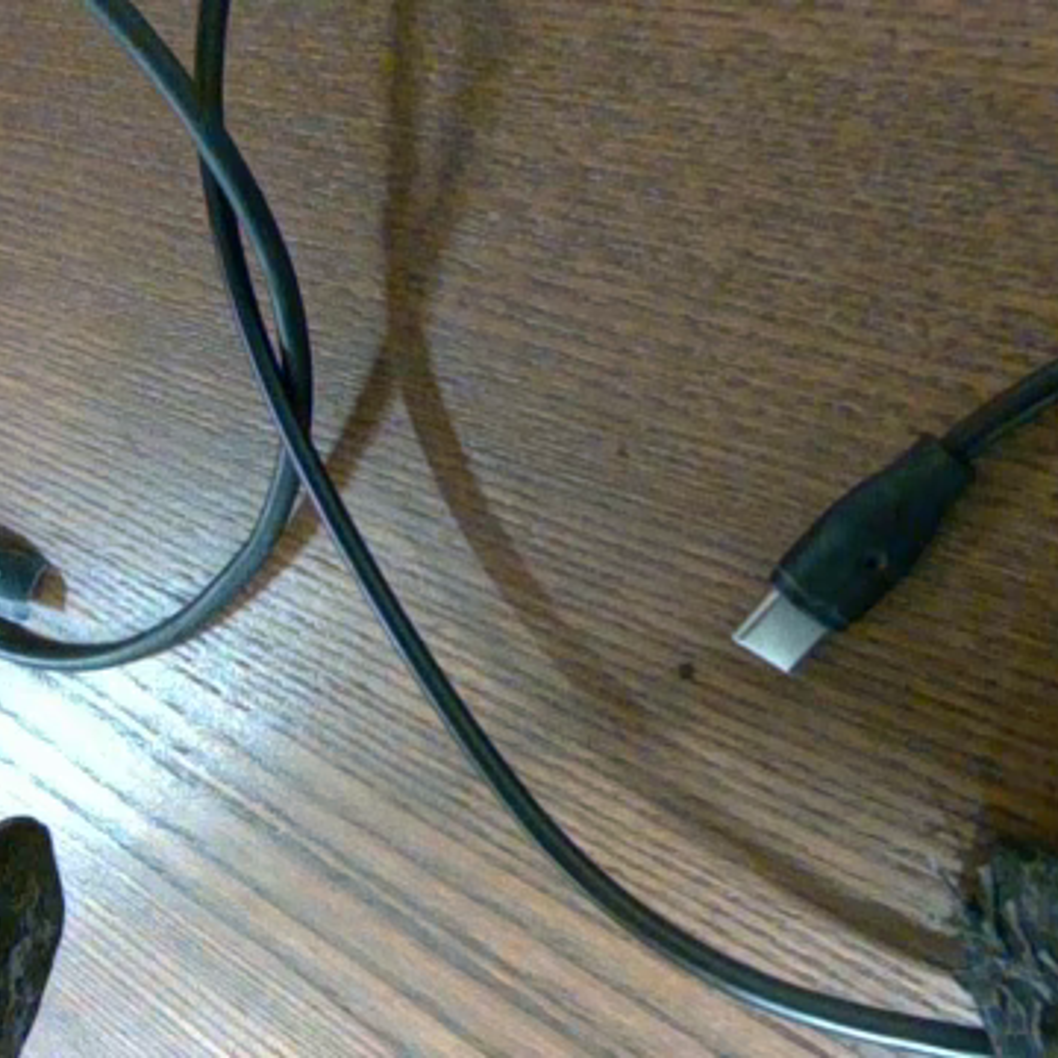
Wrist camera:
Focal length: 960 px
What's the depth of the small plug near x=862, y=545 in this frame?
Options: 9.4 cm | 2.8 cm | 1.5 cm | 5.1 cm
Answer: 9.4 cm
